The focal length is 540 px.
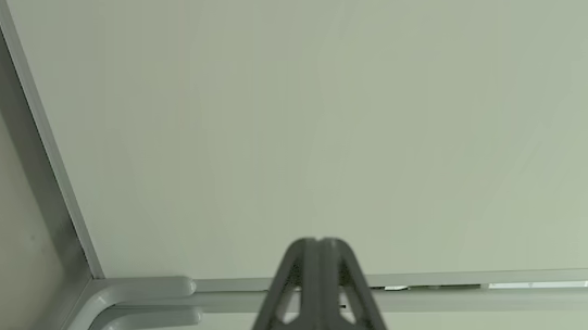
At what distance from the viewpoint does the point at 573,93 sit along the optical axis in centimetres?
72.1

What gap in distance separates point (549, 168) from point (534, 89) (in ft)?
0.42

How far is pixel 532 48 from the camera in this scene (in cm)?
69.8

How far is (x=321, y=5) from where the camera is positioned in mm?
693

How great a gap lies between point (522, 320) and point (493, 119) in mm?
397

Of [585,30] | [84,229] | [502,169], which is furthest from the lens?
[84,229]

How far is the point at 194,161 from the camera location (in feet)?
2.65

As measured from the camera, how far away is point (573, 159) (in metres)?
0.77

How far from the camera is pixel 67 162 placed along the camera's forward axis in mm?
821

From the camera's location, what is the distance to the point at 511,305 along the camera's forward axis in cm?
89.7

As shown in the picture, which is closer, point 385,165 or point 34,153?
point 385,165

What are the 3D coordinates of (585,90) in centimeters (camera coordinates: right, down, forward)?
(39.1, -10.0, 71.6)

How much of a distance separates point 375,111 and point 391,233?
8.31 inches

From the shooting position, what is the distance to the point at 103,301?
0.90m

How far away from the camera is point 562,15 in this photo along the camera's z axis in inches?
26.61

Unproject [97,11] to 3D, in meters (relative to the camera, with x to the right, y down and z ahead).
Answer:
(-0.253, -0.198, 0.715)

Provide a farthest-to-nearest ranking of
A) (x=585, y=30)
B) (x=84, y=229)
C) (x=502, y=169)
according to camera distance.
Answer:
1. (x=84, y=229)
2. (x=502, y=169)
3. (x=585, y=30)

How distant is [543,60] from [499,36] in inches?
2.76

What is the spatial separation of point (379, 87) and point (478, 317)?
0.46m

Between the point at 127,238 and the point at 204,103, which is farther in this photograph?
the point at 127,238

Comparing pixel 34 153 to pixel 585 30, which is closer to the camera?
pixel 585 30

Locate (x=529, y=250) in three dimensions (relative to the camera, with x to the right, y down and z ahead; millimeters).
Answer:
(383, 137, 843)
